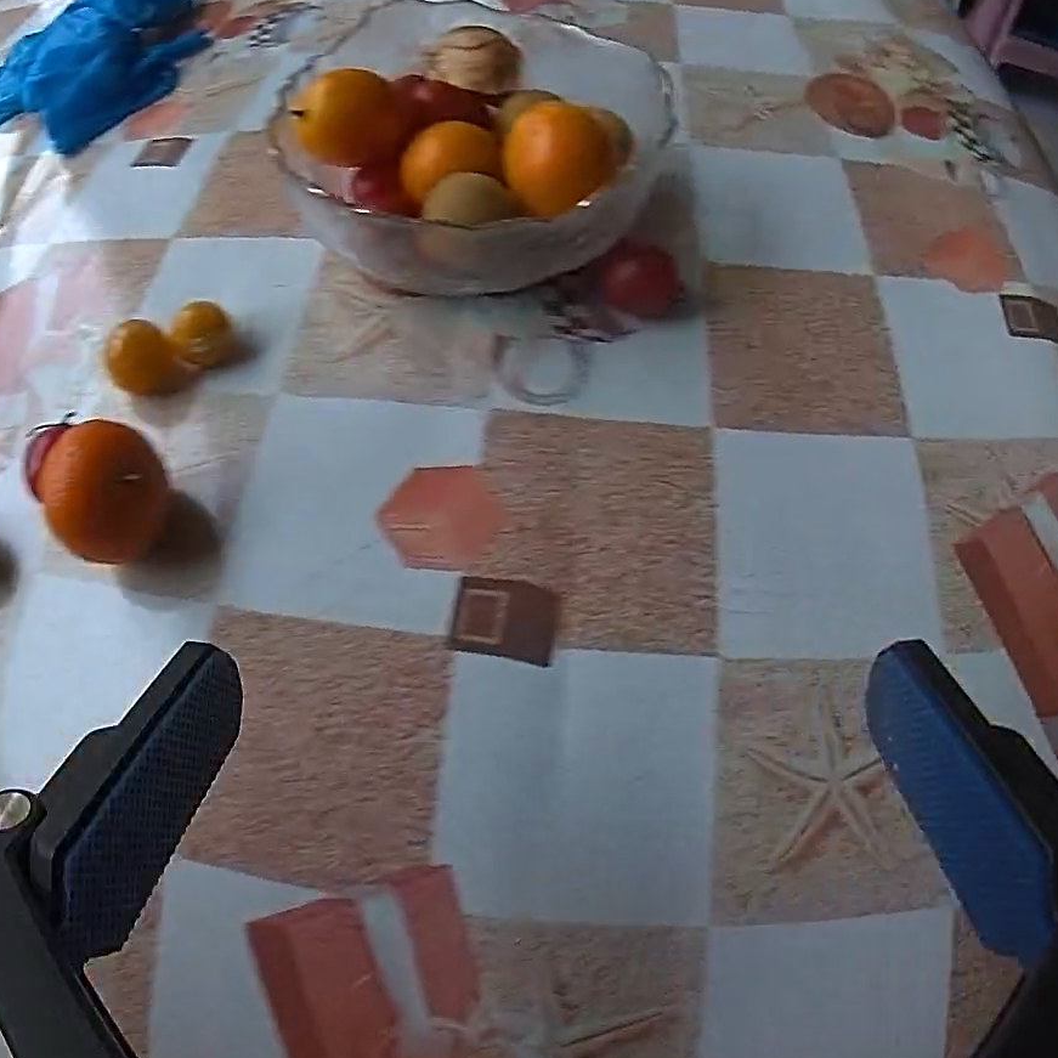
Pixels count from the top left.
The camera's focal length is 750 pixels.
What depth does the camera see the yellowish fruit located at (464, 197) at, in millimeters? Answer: 192 mm
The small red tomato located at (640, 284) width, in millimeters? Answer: 24 mm
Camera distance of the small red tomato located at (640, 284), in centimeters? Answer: 21.3 cm
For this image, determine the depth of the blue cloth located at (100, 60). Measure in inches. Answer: 10.8 in
